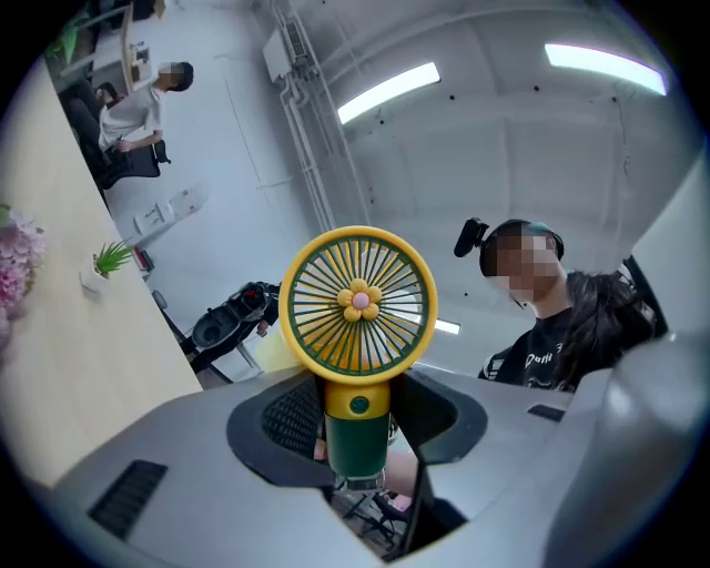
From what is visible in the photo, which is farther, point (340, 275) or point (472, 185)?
point (472, 185)

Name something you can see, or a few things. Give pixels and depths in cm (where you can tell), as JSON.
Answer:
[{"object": "fan", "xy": [357, 312], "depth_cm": 8.2}, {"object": "ceiling lights", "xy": [389, 92]}]

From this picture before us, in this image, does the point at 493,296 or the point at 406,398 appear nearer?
the point at 406,398

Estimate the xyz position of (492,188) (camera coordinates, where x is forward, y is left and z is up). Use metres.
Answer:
(1.790, -1.935, 1.351)

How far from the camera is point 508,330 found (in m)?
2.537

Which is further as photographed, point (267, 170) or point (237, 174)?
point (267, 170)

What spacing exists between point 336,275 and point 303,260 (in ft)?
0.061

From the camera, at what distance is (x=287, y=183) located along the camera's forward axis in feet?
8.495

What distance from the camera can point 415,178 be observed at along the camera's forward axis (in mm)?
2384

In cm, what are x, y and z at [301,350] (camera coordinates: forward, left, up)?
(7.6, 2.6, -3.2)

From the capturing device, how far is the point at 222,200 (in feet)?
6.130

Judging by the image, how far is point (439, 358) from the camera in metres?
3.458

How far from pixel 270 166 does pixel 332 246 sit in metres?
3.213

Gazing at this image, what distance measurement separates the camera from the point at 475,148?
161.0 cm

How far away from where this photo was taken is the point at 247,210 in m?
2.189

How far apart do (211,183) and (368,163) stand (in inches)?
100.46

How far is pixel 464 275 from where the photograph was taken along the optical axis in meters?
2.767

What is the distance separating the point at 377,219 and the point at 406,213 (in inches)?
25.48
